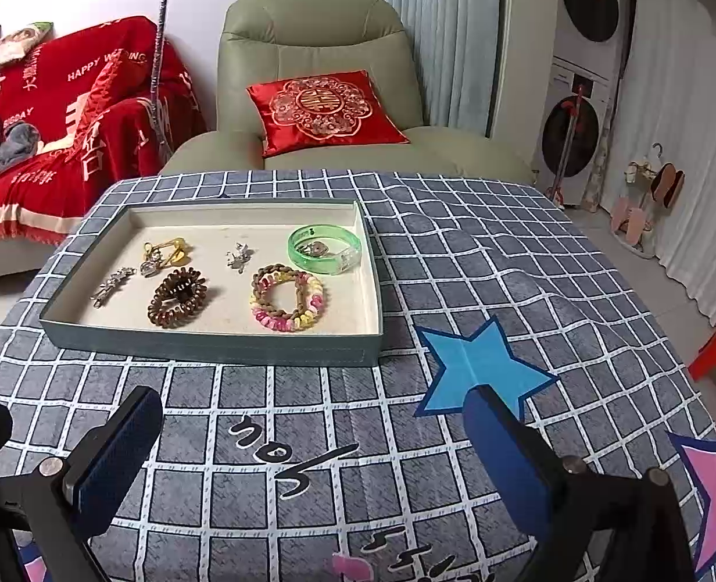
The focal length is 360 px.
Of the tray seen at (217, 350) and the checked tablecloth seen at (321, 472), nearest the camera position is the checked tablecloth.
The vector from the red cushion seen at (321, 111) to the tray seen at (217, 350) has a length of 0.896 m.
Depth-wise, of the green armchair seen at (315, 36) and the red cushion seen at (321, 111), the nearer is the red cushion.
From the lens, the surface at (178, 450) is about 0.193 m away.
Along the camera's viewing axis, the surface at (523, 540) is 0.165 m out.
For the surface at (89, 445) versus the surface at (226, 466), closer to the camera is the surface at (89, 445).
